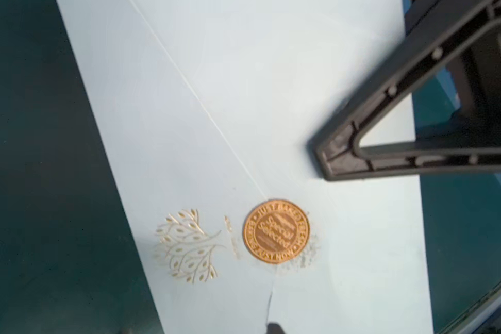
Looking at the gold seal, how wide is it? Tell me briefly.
It measures about 1.0 inches.
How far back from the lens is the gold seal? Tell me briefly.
Approximately 5.2 inches.
